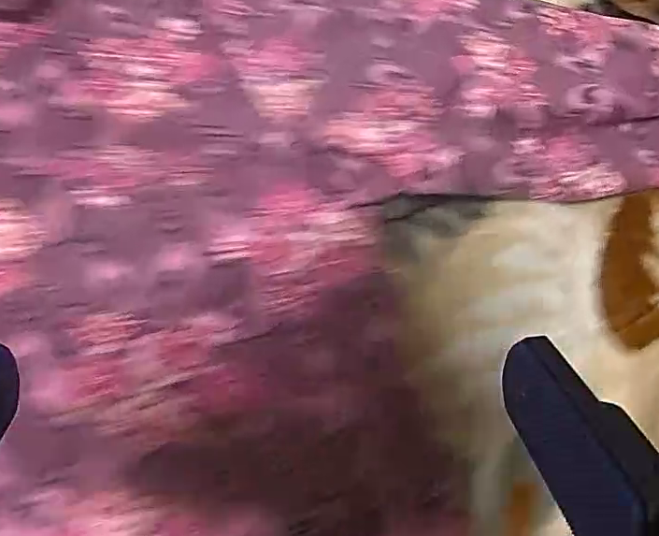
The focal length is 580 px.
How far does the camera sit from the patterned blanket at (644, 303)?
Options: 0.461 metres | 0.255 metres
0.255 metres

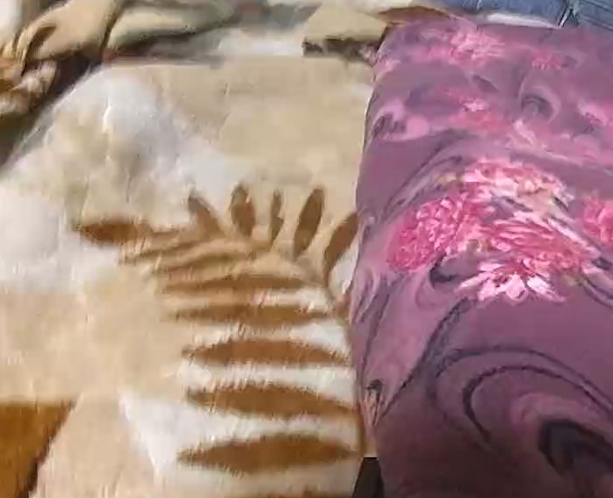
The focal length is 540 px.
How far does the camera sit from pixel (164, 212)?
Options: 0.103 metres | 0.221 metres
0.221 metres

